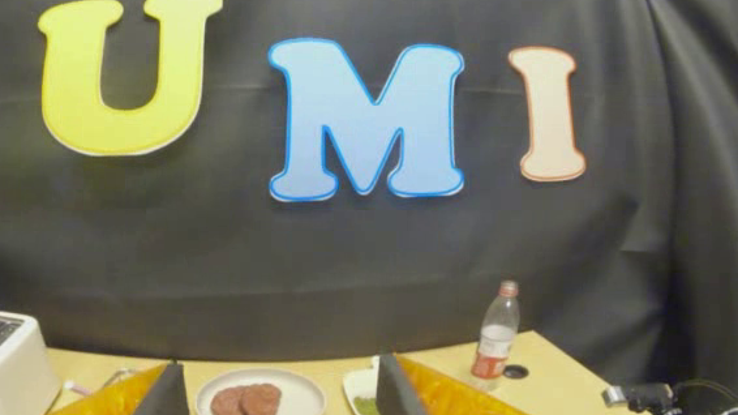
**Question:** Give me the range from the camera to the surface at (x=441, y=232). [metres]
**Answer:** That's 0.816 m.

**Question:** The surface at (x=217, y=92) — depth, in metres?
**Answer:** The camera is 0.648 m from the surface at (x=217, y=92).

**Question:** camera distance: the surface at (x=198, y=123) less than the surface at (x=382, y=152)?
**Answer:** yes

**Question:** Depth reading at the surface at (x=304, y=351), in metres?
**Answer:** Approximately 0.800 m.

